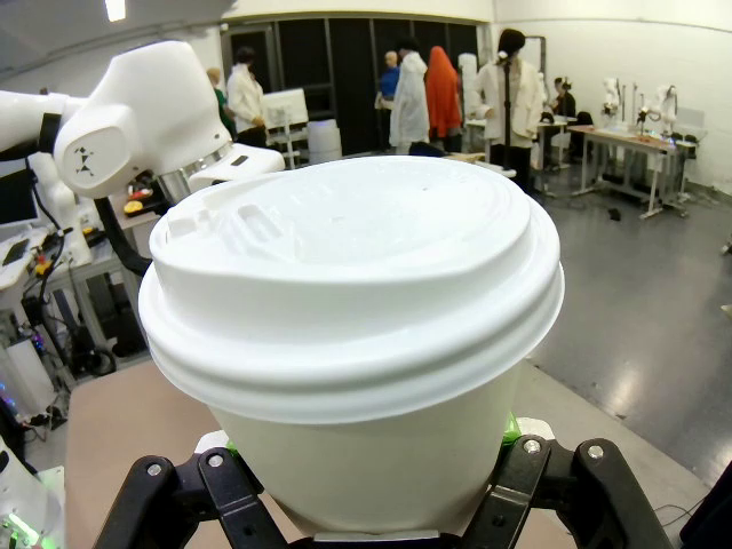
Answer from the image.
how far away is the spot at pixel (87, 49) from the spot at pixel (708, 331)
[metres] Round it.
Looks like 7.41 m.
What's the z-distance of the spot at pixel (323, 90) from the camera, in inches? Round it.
Roughly 245 in.
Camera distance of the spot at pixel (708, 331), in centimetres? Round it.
Maybe 196 cm.
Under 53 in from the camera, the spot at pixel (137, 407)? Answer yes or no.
Yes
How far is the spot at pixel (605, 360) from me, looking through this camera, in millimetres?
Somewhere near 1926 mm.
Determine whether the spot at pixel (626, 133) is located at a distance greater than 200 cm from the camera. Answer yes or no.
Yes
